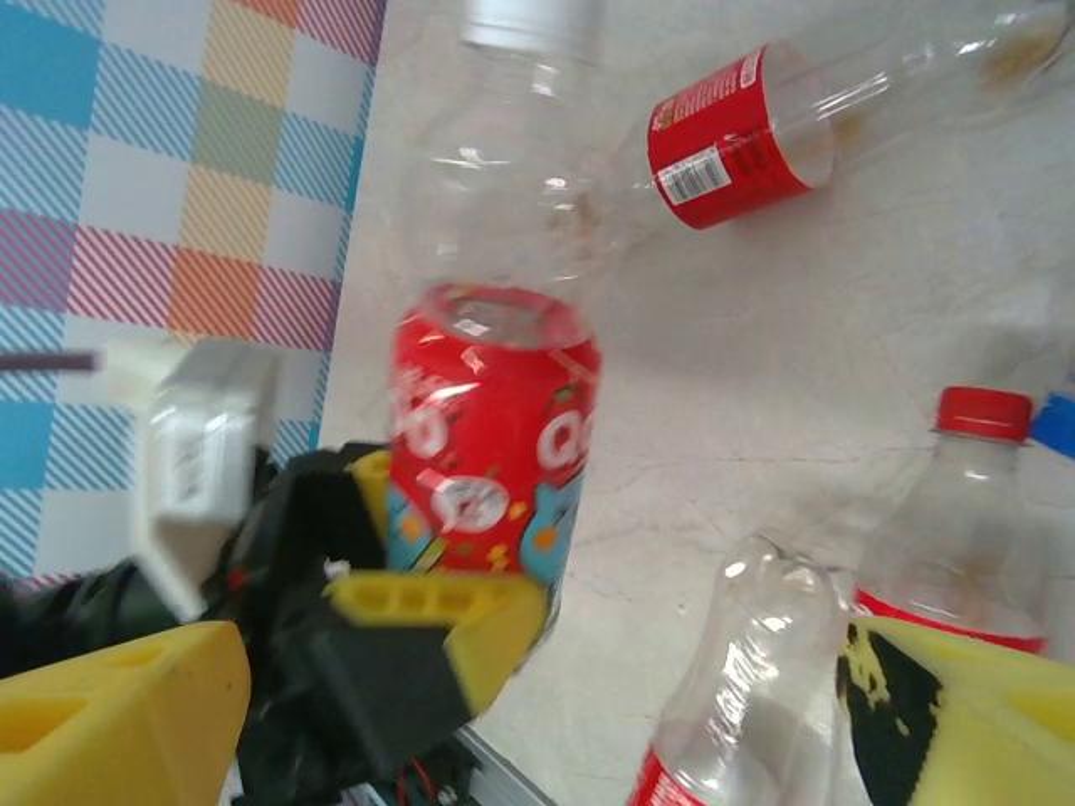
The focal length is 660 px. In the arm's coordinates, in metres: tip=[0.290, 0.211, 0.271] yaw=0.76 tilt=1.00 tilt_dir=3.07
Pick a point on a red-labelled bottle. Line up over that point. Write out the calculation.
Red-labelled bottle: pixel (958, 563)
Where the gripper would land: (982, 579)
Error right in the image ≈ -0.009 m
Error up in the image ≈ 0.006 m
Image right, in the arm's axes = (cos(yaw), sin(yaw)) = (cos(0.76), sin(0.76)) = (0.725, 0.689)
Image up, in the arm's axes = (-sin(yaw), cos(yaw)) = (-0.689, 0.725)
Move = error right * image right + error up * image up = -0.009 * (0.725, 0.689) + 0.006 * (-0.689, 0.725) = (-0.011, -0.002) m
Target = tip + move = (0.290, 0.211) + (-0.011, -0.002) = (0.279, 0.209) m
Distance to move = sqrt((-0.011)^2 + (-0.002)^2) = 0.011 m
Lined up before moving (within 0.02 m)? 0.011 < 0.02, so yes
